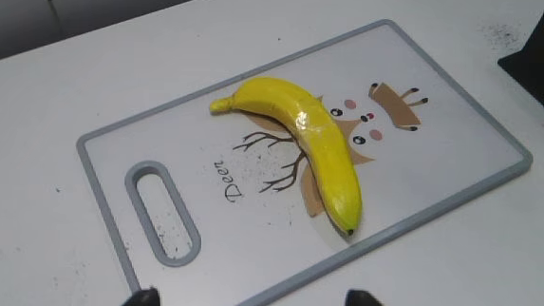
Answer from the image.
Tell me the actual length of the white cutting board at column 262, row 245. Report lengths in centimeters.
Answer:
36.6 centimeters
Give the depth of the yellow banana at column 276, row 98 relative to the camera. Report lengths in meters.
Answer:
0.430 meters
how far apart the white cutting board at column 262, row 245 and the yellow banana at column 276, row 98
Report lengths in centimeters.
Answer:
13.9 centimeters
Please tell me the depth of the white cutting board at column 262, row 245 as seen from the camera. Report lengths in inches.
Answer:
15.3 inches
